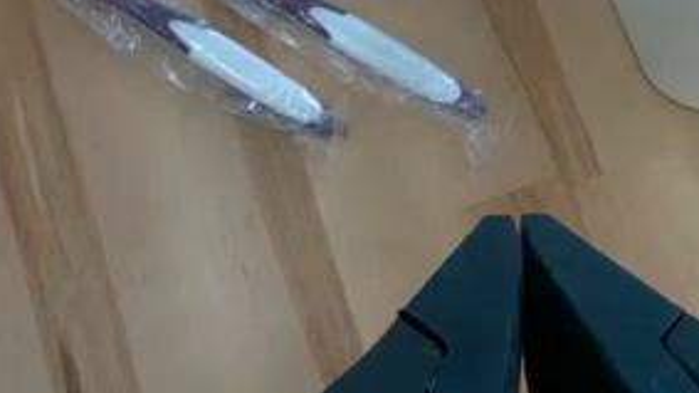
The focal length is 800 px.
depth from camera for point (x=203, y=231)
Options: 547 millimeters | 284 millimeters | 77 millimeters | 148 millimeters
284 millimeters
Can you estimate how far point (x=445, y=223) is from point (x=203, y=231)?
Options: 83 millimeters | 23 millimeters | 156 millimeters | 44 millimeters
83 millimeters
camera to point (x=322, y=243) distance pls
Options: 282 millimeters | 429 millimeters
282 millimeters
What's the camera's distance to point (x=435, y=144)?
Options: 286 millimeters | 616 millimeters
286 millimeters
